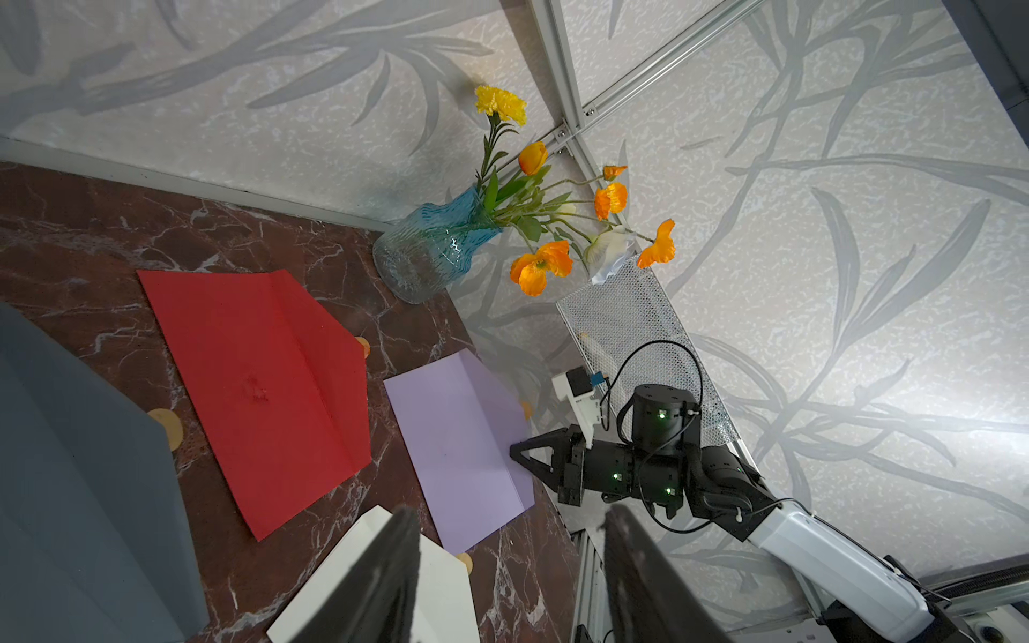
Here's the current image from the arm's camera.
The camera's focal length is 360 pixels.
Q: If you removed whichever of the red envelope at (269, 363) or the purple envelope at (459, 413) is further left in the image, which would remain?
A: the purple envelope
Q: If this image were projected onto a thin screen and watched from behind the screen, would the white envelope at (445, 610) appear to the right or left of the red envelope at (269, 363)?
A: left
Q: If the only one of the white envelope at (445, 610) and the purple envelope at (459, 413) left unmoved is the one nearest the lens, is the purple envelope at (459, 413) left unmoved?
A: no
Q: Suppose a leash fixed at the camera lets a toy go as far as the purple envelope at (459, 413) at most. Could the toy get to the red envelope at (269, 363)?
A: yes
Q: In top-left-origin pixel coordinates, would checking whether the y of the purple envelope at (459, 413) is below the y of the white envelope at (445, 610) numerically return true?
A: yes
